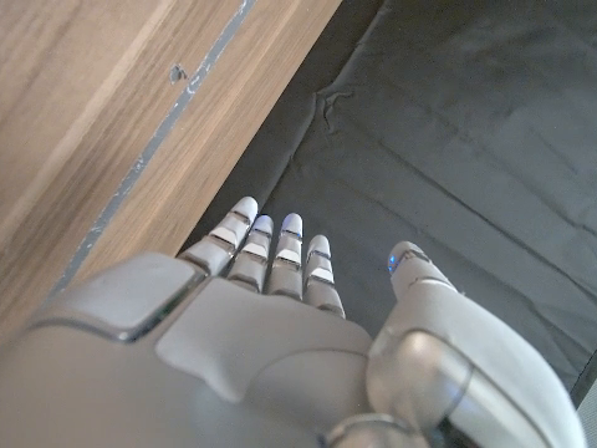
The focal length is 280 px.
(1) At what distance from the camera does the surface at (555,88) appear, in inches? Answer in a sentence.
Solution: Seen from the camera, the surface at (555,88) lies at a depth of 19.7 in.
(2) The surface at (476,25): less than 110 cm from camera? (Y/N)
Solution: Y
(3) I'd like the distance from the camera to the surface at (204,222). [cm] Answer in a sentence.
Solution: The surface at (204,222) lies at roughly 49.0 cm from the camera.
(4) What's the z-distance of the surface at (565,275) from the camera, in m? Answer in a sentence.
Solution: The surface at (565,275) has a depth from the camera of 0.489 m.
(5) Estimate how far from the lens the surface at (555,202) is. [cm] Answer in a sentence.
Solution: The surface at (555,202) is at a depth of 49.3 cm.
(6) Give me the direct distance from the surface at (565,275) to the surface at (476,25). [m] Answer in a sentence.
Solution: The estimated distance from the surface at (476,25) to the surface at (565,275) is 0.457 m.
